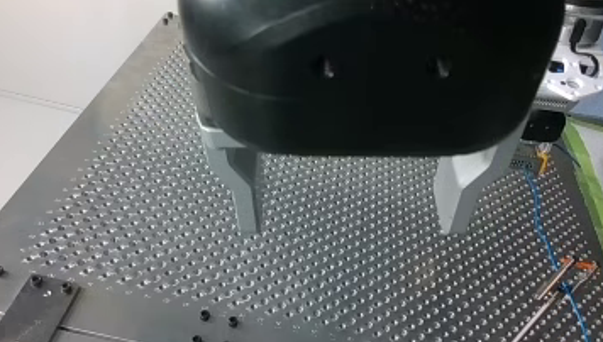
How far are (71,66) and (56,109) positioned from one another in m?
0.225

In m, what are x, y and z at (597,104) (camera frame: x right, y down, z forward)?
(0.638, -0.144, 1.105)

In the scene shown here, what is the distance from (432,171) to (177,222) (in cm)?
41.4

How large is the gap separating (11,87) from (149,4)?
2.189ft

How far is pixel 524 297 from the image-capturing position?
0.649m

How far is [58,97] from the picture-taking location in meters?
1.832

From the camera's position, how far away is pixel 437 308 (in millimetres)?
605

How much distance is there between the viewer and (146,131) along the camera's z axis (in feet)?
2.468

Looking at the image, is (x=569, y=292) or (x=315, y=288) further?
(x=315, y=288)

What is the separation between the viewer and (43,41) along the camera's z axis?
1.697 metres

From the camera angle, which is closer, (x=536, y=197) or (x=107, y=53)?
(x=536, y=197)

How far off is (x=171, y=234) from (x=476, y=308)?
1.243 feet

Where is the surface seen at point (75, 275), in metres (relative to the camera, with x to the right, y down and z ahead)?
(-0.237, 0.109, 0.544)

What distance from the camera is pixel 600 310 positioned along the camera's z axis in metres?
0.656

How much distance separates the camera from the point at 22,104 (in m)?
1.889

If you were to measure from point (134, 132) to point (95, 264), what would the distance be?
0.243 m

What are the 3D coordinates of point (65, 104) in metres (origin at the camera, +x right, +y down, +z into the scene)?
(-0.827, -0.233, 1.844)

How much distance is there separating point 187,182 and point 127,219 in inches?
3.90

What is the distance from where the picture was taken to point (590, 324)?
0.635m

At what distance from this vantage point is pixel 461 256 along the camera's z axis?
68.5 cm

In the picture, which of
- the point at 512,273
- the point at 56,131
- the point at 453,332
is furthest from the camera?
the point at 56,131

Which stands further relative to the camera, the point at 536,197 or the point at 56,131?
the point at 56,131

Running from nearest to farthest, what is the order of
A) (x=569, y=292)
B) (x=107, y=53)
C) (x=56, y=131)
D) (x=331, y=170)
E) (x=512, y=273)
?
(x=569, y=292) → (x=512, y=273) → (x=331, y=170) → (x=107, y=53) → (x=56, y=131)
